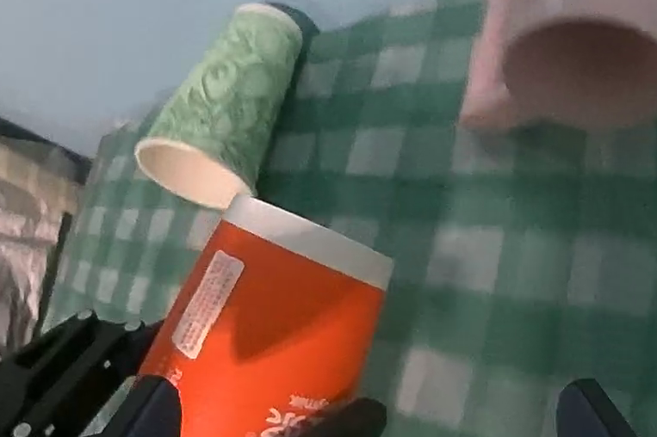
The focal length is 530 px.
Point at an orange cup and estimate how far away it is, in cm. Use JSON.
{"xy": [265, 337], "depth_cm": 14.8}
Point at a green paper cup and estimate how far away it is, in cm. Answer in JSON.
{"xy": [207, 138], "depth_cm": 29.5}
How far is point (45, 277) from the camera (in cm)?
67.4
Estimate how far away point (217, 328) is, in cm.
14.9
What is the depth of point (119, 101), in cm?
53.7
